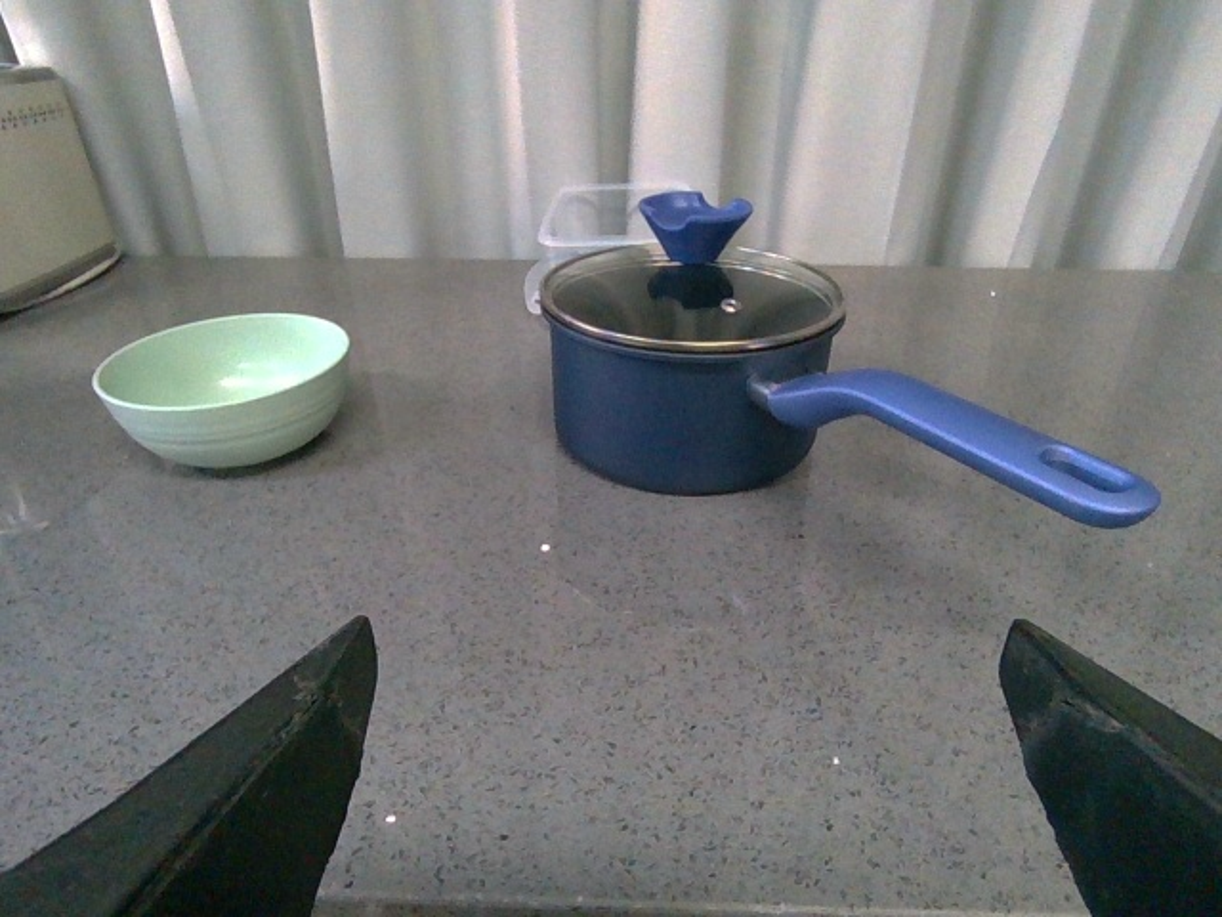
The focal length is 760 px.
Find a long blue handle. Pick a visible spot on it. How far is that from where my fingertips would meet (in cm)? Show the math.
Where the fingertips would meet: pixel (671, 638), depth ~ 10.0 cm
Long blue handle: pixel (955, 440), depth ~ 27.8 cm
Ahead = object depth - fingertip depth = 27.8 - 10.0 = 17.8 cm
Right of the fingertips ~ 11.8 cm
Down from the fingertips ~ -3.3 cm
Distance = sqrt(ahead**2 + right**2 + down**2) = sqrt(17.8**2 + 11.8**2 + (-3.3)**2) = 21.6 cm
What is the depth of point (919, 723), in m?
0.28
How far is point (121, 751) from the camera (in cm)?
27.3
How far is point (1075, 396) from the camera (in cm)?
52.5
